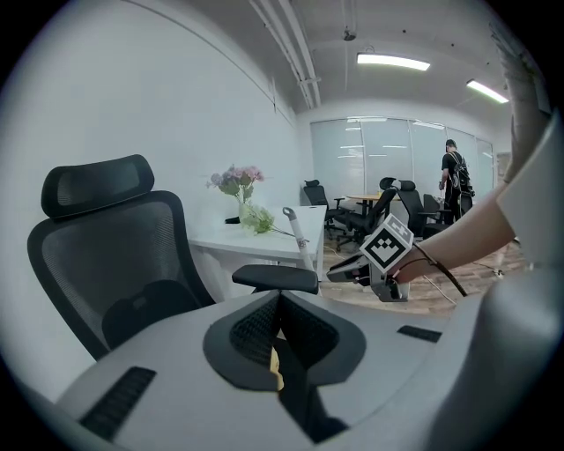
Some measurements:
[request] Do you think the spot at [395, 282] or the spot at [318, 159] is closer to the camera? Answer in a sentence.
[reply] The closer one is the spot at [395, 282].
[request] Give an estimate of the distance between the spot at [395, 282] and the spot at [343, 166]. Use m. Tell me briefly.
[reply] Close to 2.92 meters.
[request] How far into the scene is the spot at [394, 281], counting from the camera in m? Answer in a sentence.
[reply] The depth is 0.19 meters.
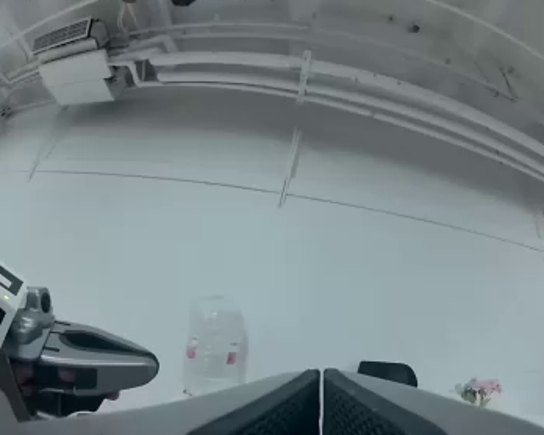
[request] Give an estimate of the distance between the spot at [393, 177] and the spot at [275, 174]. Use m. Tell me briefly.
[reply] Close to 0.88 meters.
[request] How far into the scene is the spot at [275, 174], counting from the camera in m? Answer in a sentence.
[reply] The depth is 1.69 meters.
